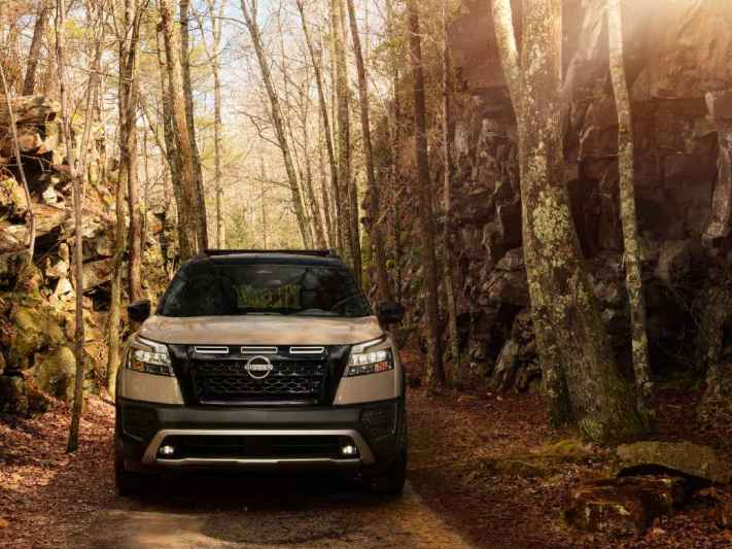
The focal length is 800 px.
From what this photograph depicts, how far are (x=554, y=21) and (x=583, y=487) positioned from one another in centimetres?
525

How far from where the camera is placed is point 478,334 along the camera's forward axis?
1666 cm

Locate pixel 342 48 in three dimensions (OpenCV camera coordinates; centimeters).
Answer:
(-58, -550, 1961)

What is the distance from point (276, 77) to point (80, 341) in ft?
84.5

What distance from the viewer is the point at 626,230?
9.26 m

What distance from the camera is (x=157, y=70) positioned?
120 feet

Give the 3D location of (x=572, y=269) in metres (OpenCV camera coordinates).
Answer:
(2.28, -0.06, 8.80)

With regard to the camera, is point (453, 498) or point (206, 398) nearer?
point (206, 398)

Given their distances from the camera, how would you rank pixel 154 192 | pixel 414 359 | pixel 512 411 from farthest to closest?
pixel 154 192
pixel 414 359
pixel 512 411

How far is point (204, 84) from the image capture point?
39.3 m

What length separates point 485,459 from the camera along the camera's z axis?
337 inches

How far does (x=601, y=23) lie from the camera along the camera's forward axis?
13.4m

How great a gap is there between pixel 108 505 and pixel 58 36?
5.96 metres

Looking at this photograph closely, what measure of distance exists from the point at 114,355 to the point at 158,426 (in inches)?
316

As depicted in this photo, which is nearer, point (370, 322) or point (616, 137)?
point (370, 322)

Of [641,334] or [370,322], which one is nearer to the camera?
[370,322]

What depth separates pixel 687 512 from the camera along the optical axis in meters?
5.97

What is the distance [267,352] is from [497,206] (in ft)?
35.8

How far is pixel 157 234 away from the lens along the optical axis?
26407mm

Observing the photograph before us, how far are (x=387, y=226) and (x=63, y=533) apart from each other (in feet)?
73.5

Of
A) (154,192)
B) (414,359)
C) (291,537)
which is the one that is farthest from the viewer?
(154,192)

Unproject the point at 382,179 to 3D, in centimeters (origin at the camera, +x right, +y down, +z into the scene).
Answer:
(56, -319, 2706)

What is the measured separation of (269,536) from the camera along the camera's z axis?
5.65 m
